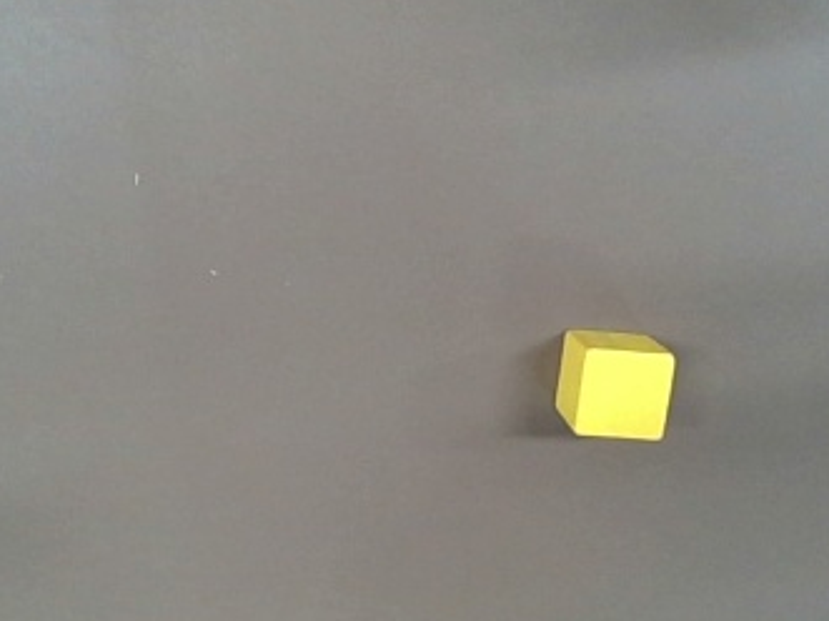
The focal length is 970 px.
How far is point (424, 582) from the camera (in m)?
0.600
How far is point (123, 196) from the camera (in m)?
0.548
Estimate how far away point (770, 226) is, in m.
0.552
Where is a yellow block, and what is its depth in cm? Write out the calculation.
Location: (617, 376)
Opposite edges: (610, 437), (619, 335)
Size in the image = √((619 − 610)² + (437 − 335)²) = 102 px
Real size ≈ 5.6 cm
Depth = focal length × real size / size in the image = 970 × 5.6 / 102 = 53.3 cm
